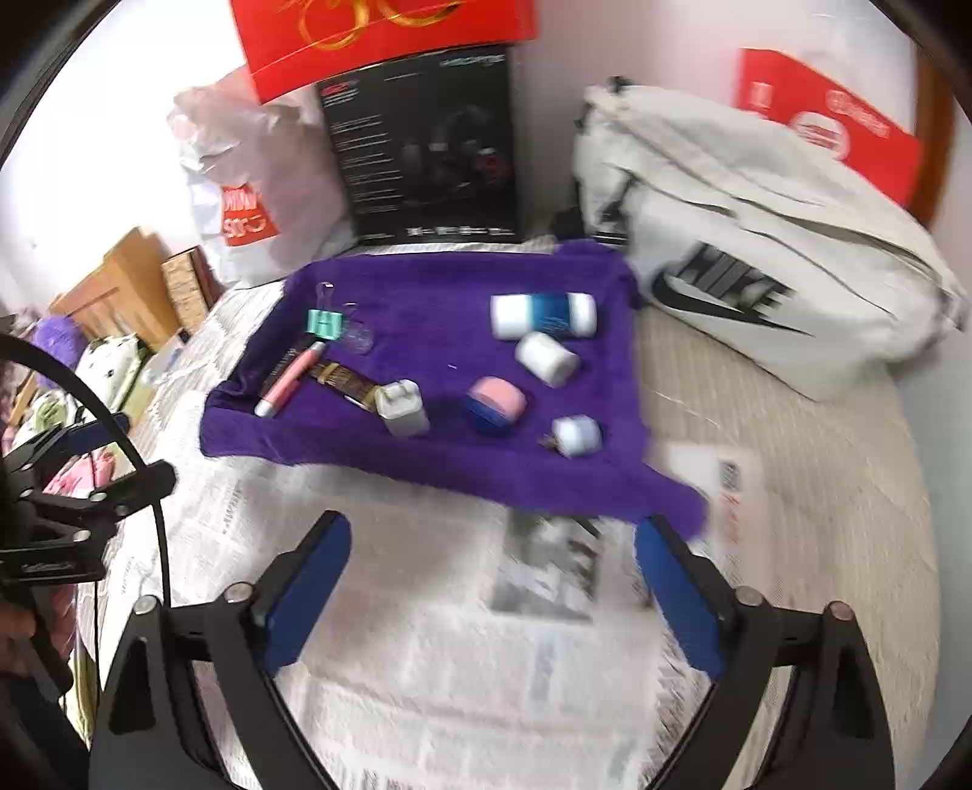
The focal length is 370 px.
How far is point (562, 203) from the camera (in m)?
0.430
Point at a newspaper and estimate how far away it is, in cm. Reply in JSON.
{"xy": [484, 646], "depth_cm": 18.0}
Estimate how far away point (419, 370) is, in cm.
29.4
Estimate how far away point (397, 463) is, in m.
0.229
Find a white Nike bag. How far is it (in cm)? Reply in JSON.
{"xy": [757, 239], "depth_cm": 20.5}
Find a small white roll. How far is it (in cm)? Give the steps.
Position in the image: (541, 355)
Edge pixels: (523, 338), (570, 376)
Size in the image = sqrt((570 - 523)**2 + (376 - 338)**2) = 60 px
Real size ~ 4.4 cm
Depth = focal length * real size / size in the image = 370 * 4.4 / 60 = 27.1 cm
